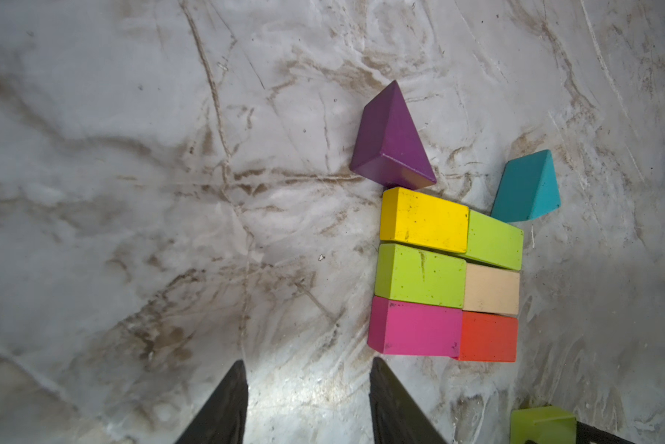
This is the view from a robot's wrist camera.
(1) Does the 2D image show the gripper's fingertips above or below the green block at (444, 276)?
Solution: below
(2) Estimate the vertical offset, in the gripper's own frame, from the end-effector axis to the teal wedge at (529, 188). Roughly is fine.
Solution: 3 cm up
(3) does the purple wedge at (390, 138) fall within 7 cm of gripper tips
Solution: no
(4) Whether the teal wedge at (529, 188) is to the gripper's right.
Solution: yes
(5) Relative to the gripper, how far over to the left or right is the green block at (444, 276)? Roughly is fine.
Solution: 9 cm to the right
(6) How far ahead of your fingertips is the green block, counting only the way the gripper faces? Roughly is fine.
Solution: about 7 cm
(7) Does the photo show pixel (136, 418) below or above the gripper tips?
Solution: below
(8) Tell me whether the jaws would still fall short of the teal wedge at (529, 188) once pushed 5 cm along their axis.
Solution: yes
